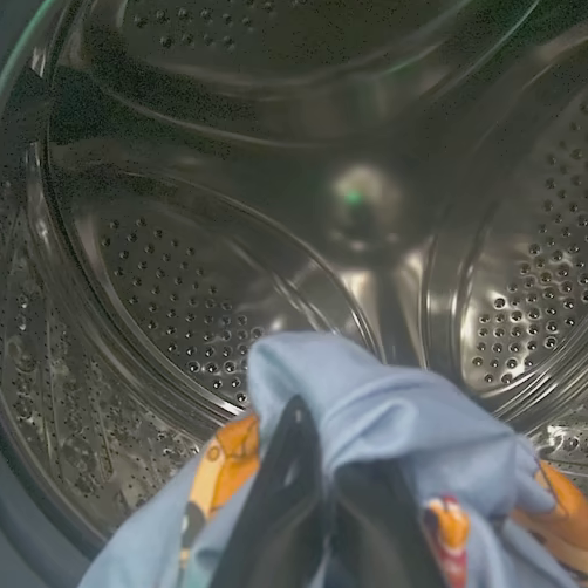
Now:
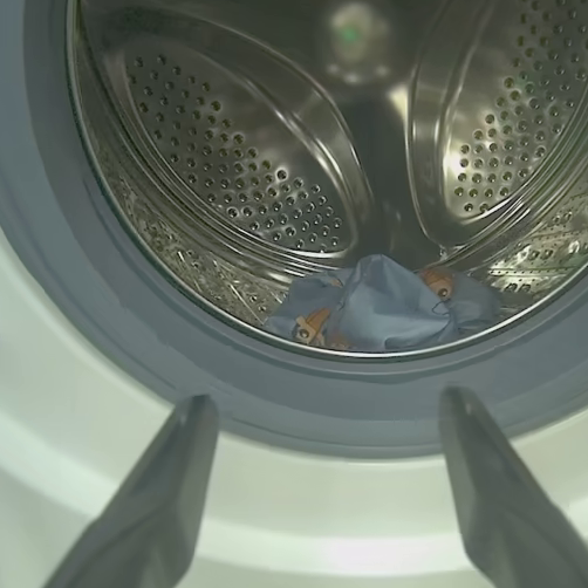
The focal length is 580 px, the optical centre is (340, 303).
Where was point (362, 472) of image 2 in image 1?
out of view
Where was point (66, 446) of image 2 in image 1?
out of view
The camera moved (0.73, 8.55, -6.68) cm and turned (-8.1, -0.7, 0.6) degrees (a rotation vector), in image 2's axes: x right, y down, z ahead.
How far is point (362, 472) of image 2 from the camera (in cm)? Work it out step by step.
Same point in image 1: out of view, so can't triangulate
Depth ≈ 30.8 cm
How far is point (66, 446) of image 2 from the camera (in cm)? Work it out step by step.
Same point in image 1: out of view, so can't triangulate
Depth ≈ 28.0 cm
